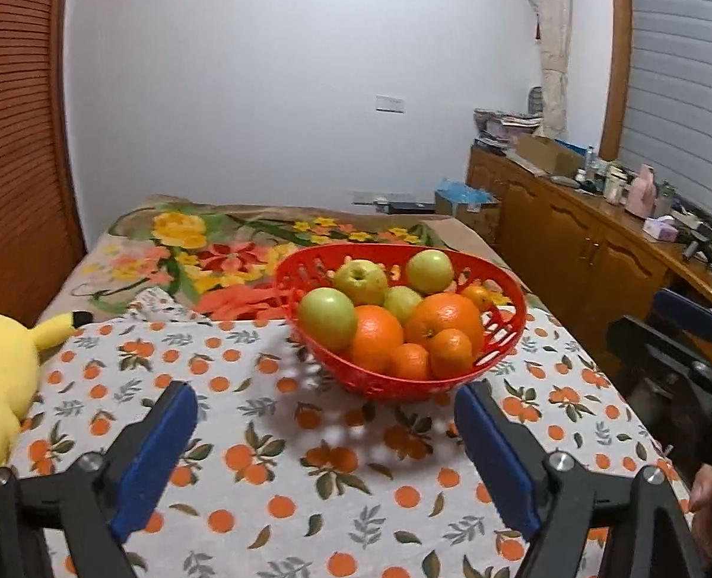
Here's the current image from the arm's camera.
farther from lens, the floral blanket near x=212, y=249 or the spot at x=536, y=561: The floral blanket near x=212, y=249
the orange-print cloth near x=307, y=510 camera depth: 0.24 m
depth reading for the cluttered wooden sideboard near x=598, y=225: 1.27 m
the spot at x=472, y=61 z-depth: 1.89 m
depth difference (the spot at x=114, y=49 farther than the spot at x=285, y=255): 0.22 m
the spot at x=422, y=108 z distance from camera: 2.02 m
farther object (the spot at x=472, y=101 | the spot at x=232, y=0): The spot at x=472, y=101
